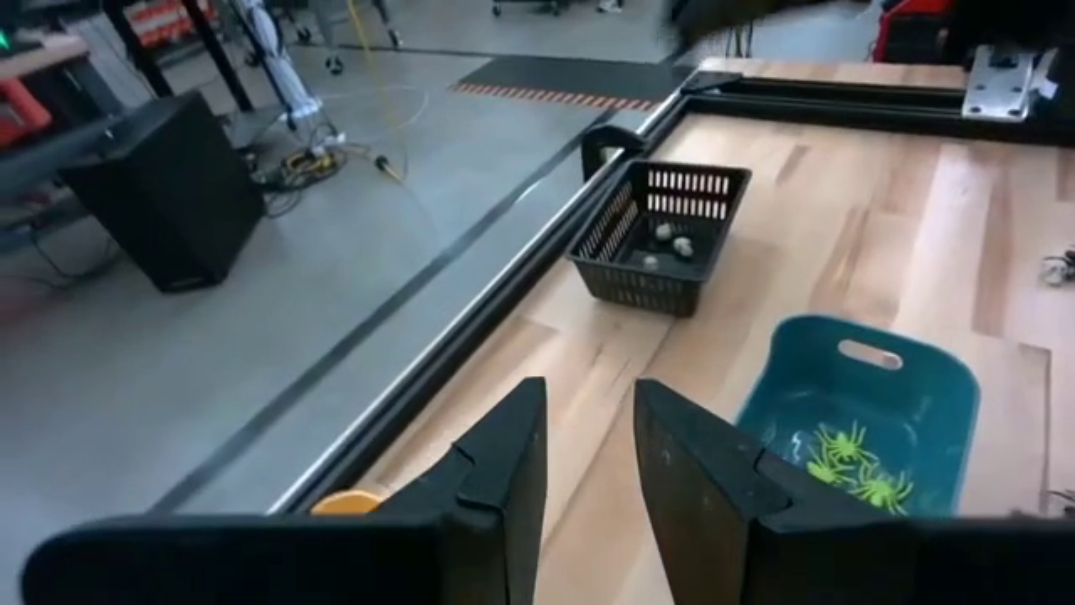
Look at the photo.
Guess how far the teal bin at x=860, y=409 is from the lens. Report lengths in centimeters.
33.2 cm
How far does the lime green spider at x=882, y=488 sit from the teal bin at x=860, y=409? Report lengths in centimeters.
5.3 cm
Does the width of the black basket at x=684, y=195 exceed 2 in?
Yes
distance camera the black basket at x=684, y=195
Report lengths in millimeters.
502 mm
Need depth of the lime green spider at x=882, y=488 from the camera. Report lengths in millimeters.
295 mm
